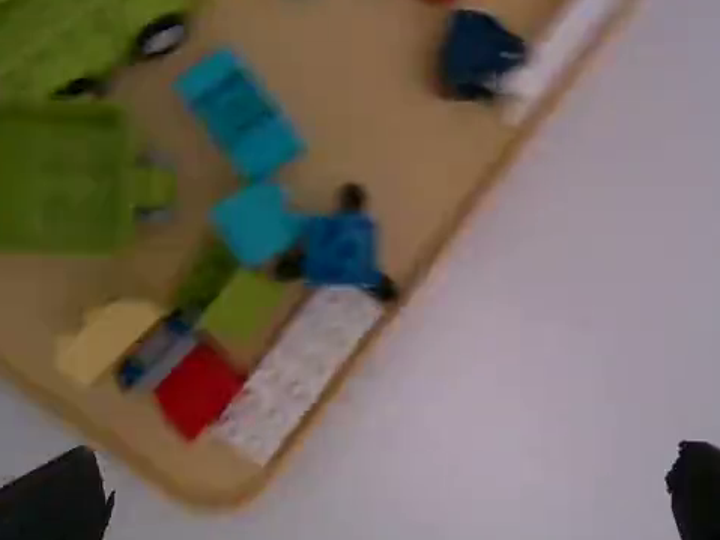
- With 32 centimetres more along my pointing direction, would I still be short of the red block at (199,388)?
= No
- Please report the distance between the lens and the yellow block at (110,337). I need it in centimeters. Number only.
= 25.7
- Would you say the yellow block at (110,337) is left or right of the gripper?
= left
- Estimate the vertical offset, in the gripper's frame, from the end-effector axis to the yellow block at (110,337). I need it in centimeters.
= 6.9 down
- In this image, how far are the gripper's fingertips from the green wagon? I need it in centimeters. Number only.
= 22.1
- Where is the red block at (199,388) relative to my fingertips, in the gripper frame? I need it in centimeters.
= 8.8 to the left / 9.7 down / 14.7 forward
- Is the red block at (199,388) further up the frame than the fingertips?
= Yes
